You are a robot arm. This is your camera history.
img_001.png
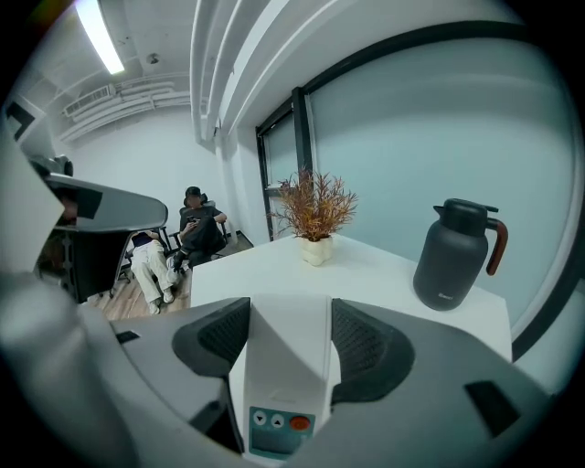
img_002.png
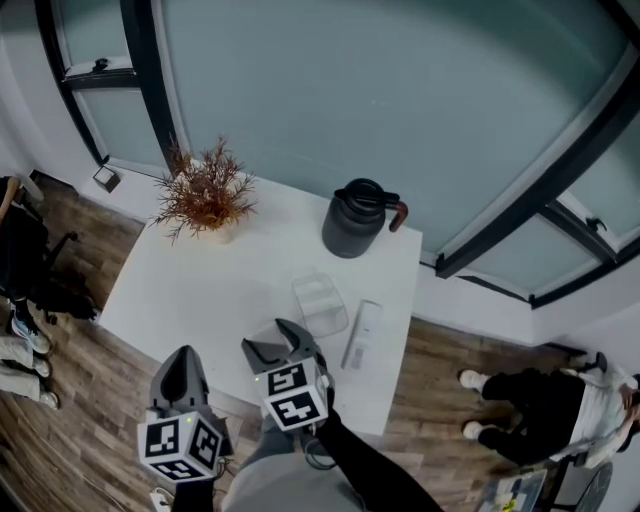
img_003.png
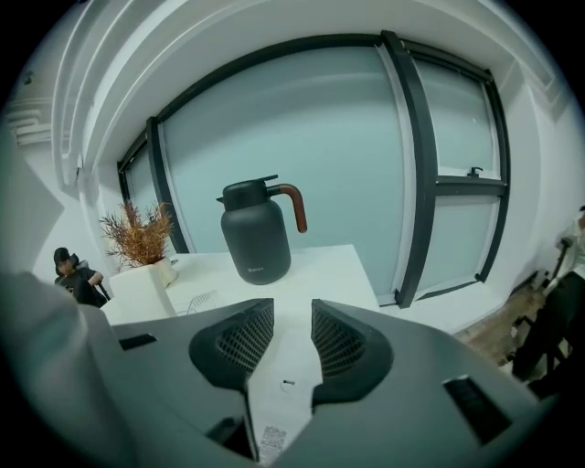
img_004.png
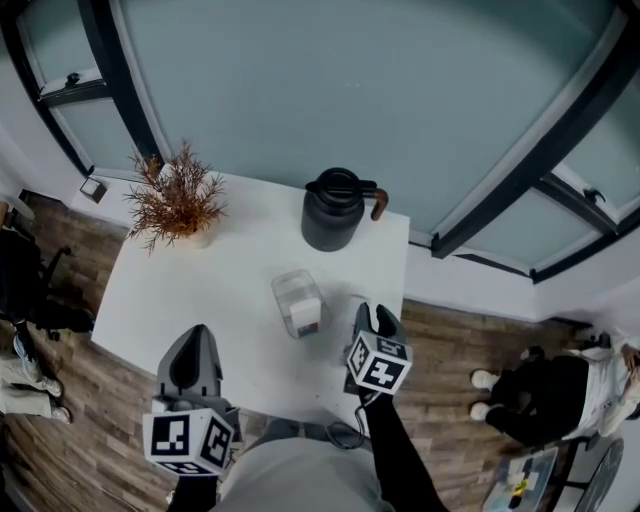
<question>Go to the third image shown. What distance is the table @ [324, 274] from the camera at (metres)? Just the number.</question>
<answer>0.29</answer>
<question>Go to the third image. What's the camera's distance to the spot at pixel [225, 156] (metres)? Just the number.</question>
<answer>0.72</answer>
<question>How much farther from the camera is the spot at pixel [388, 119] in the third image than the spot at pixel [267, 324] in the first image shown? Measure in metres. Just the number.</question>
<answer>0.40</answer>
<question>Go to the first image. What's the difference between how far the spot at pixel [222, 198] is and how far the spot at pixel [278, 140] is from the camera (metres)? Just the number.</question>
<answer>1.13</answer>
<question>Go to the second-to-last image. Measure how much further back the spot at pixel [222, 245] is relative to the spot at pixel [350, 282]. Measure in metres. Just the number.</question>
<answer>0.71</answer>
